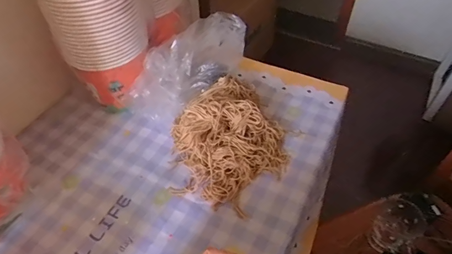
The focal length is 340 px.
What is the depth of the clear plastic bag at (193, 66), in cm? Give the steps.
Endpoints: (128, 111), (241, 19)
True span ≈ 30.4 cm
Apparent span = √((241 − 128)² + (111 − 19)²) = 146 px
Depth = focal length × true span / apparent span = 340 × 30.4 / 146 = 70.8 cm
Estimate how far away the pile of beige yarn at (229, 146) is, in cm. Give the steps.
Endpoints: (238, 79), (239, 217)
True span ≈ 25.8 cm
Apparent span = √((239 − 238)² + (217 − 79)²) = 138 px
Depth = focal length × true span / apparent span = 340 × 25.8 / 138 = 63.6 cm
